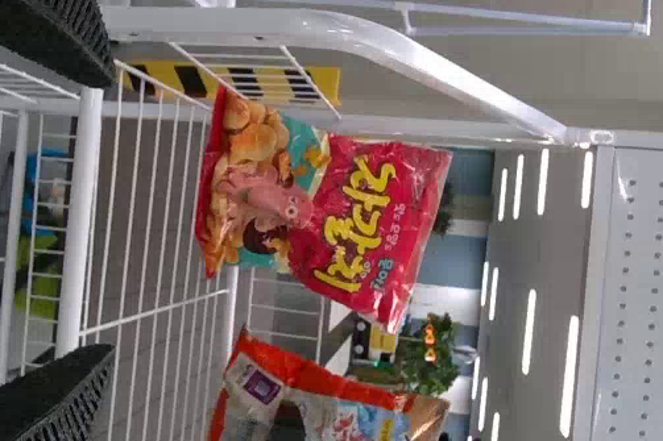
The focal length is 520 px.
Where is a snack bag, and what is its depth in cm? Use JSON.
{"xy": [331, 209], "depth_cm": 44.0}
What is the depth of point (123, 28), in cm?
28.9
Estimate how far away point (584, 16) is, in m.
1.405
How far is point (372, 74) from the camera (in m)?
1.558
